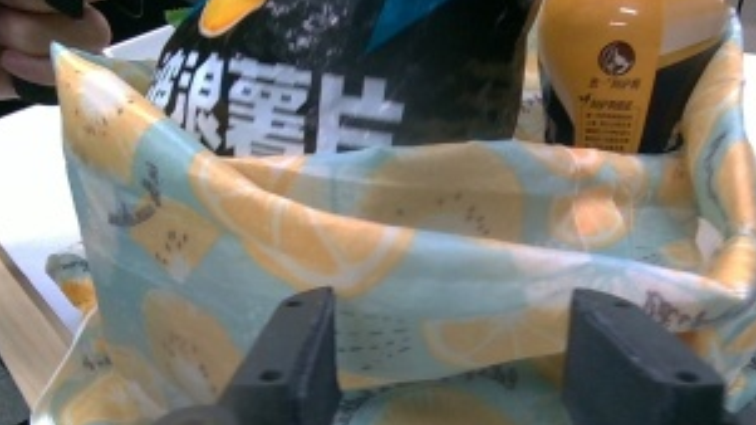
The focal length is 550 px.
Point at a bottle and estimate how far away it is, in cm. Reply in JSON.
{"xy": [629, 46], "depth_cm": 17.0}
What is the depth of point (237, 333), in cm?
13.4
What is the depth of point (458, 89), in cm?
13.7
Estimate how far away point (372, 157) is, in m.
0.132
